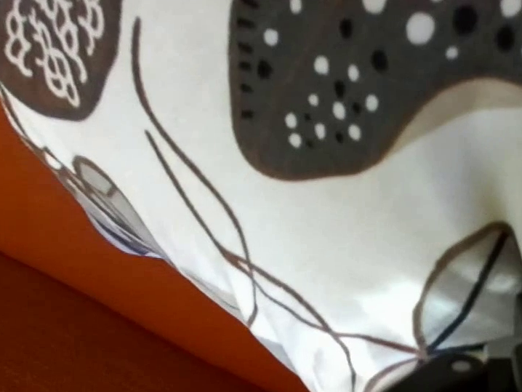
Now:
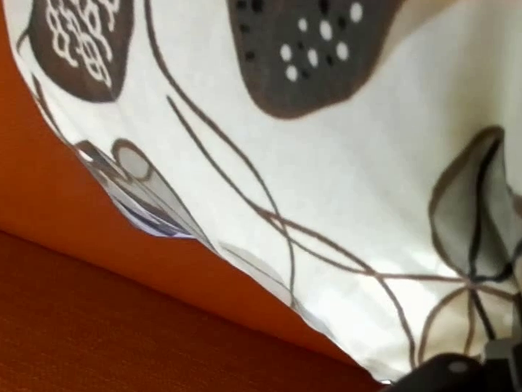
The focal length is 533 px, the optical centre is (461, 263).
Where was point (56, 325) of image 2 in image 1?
[0, 345]
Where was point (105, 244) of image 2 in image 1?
[70, 258]
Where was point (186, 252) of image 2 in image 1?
[154, 272]
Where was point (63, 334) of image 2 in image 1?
[5, 357]
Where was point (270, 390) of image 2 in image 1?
out of view
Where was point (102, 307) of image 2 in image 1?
[55, 328]
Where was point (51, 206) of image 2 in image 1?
[18, 213]
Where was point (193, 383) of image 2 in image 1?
out of view
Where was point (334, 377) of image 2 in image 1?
out of view
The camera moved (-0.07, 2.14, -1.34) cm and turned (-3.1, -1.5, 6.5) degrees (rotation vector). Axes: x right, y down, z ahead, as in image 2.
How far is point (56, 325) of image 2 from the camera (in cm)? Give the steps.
Match in image 1: (0, 345)
Lens distortion: small
Without the rotation = (0, 345) rotated by (3.1, 1.5, -6.5) degrees = (38, 363)
Disparity in y = 363 - 325 = 38 px
Pixels from centre = 363 - 263 = 100 px
Depth = (focal length · move down - pixels from centre · move ahead) / disparity = (533 · 2.14 - 100 · (-1.34)) / 38 = (1140.62 - (-134)) / 38 = 1274.62 / 38 = 33.5 cm
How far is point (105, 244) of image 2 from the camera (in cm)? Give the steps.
Match in image 1: (70, 258)
Lens distortion: small
Without the rotation = (70, 258) rotated by (3.1, 1.5, -6.5) degrees = (91, 272)
Disparity in y = 272 - 244 = 28 px
Pixels from centre = 272 - 263 = 9 px
Depth = (focal length · move down - pixels from centre · move ahead) / disparity = (533 · 2.14 - 9 · (-1.34)) / 28 = (1140.62 - (-12.06)) / 28 = 1152.68 / 28 = 41.2 cm
